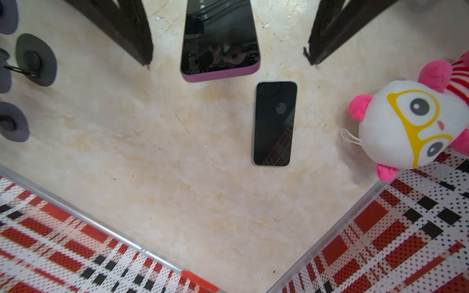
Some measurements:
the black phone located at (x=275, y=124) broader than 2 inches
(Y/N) Y
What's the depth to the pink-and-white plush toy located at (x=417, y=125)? 8.5 inches.
